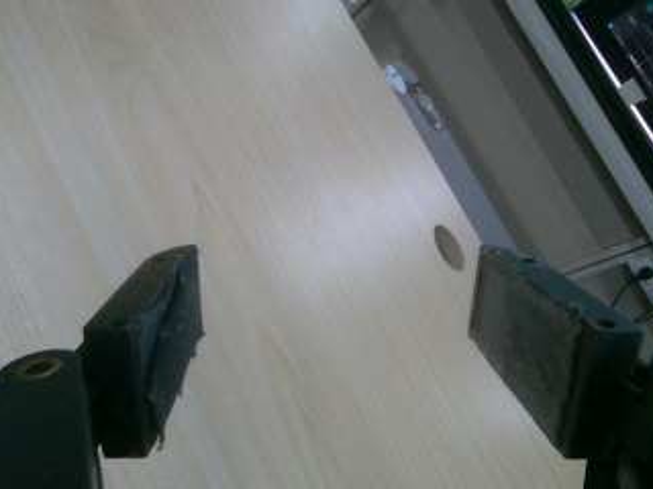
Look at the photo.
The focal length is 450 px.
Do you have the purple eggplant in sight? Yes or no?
No.

